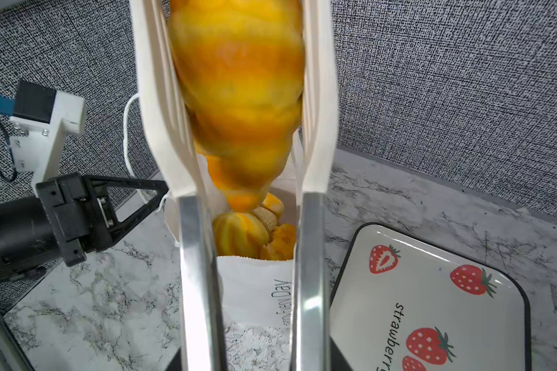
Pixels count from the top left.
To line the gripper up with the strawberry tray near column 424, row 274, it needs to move 11.5 in to the right.
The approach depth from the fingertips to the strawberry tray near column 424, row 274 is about 10.3 in.
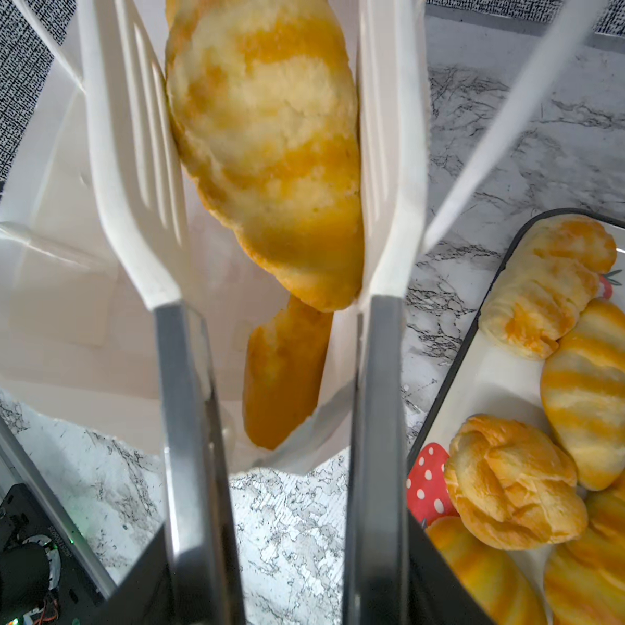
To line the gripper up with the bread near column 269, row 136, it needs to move 0.2 in to the left.
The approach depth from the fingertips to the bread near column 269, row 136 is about 1.9 in.
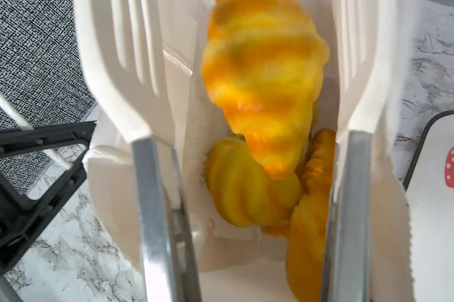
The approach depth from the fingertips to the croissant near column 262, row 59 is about 3.7 in.
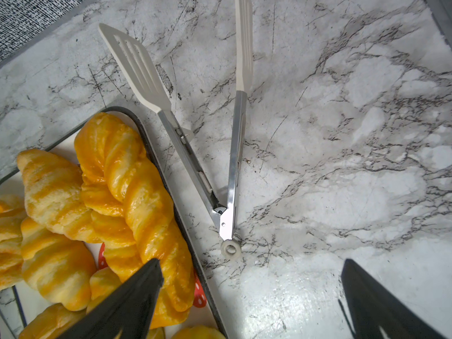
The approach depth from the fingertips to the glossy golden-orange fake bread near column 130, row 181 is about 4.2 in.
